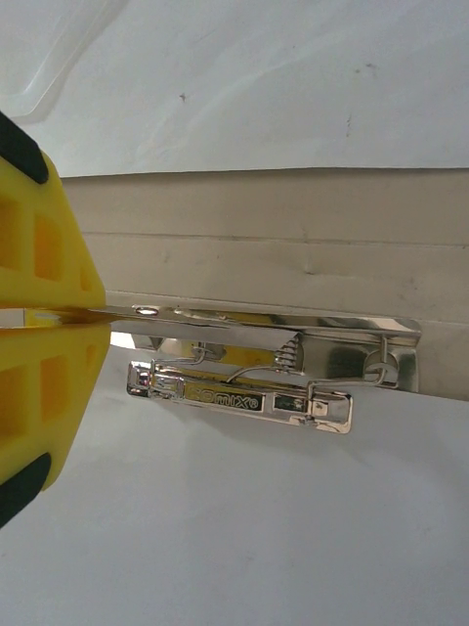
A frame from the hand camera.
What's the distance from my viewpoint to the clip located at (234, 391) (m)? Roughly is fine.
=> 0.11 metres from the camera.
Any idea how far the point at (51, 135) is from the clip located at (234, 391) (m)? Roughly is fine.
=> Just about 0.12 metres.
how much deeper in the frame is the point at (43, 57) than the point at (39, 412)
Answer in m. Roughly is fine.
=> I'd say 0.08 metres.
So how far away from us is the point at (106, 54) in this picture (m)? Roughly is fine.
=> About 0.14 metres from the camera.
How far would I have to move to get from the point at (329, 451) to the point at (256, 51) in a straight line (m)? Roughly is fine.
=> approx 0.12 metres
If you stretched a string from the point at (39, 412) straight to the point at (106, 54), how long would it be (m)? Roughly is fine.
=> That's roughly 0.13 metres.
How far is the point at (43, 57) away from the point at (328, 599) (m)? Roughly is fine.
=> roughly 0.20 metres
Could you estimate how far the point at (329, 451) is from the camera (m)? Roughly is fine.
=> The camera is 0.10 metres from the point at (329, 451).
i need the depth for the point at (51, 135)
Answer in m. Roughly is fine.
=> Around 0.14 metres.
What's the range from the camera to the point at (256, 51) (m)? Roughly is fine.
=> The point at (256, 51) sits about 0.12 metres away.
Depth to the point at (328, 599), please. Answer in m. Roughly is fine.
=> Approximately 0.10 metres.
